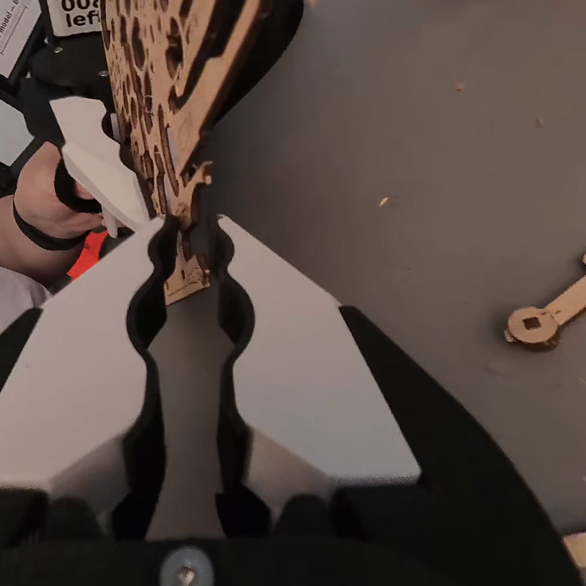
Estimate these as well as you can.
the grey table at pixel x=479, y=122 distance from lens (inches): 7.2
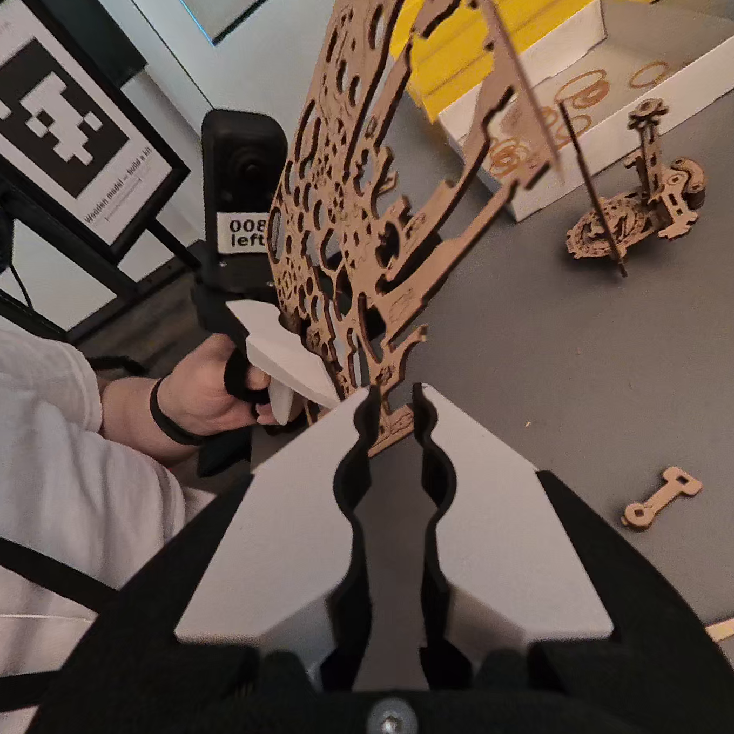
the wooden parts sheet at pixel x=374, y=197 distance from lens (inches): 6.6
